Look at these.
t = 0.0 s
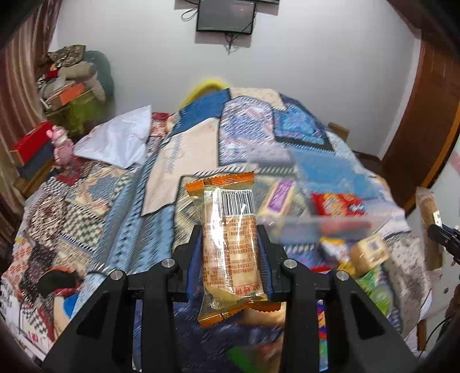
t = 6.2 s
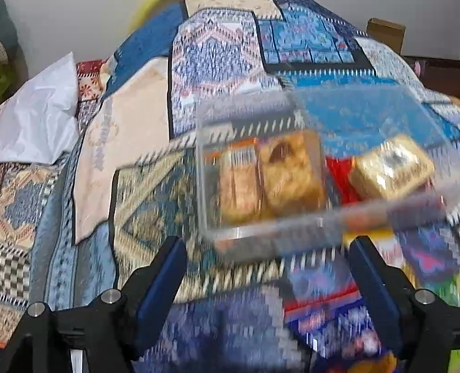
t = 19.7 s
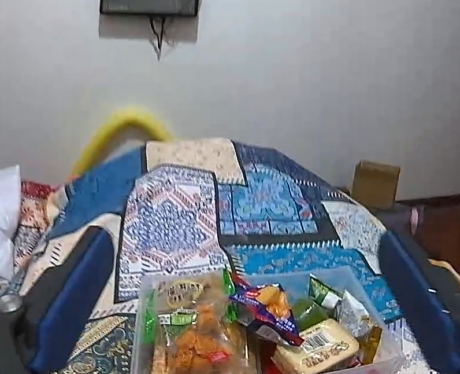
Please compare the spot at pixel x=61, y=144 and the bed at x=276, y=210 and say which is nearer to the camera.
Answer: bed at x=276, y=210
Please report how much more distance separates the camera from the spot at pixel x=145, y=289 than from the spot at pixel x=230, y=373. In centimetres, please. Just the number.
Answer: 8.2
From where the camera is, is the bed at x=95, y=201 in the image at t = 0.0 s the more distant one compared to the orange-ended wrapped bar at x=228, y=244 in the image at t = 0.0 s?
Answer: Yes
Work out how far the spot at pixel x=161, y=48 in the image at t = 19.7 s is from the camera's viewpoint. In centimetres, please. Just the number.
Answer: 135.7
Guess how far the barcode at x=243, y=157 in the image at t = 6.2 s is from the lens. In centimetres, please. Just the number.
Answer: 26.3
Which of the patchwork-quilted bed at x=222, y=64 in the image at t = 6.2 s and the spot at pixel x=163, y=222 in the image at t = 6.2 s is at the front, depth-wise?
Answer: spot at pixel x=163, y=222 in the image at t = 6.2 s
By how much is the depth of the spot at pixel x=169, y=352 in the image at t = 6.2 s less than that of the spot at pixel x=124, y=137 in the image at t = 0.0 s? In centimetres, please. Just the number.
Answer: 47.7
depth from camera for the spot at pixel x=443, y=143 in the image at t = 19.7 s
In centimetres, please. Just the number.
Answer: 179.7
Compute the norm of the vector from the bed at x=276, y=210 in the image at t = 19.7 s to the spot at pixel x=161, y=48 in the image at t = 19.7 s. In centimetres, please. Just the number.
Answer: 97.2
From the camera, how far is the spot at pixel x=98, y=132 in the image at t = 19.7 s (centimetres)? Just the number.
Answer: 144.5
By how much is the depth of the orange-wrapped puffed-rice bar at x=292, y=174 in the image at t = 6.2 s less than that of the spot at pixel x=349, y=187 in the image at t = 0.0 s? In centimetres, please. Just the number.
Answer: 12.9
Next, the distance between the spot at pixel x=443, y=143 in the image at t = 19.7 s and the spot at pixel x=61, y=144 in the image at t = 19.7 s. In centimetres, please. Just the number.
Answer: 203.2
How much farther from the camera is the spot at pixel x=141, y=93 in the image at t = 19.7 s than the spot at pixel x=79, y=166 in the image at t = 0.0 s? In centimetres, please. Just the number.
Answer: 86.1
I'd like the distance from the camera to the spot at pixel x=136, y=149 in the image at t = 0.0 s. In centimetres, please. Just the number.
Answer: 68.3
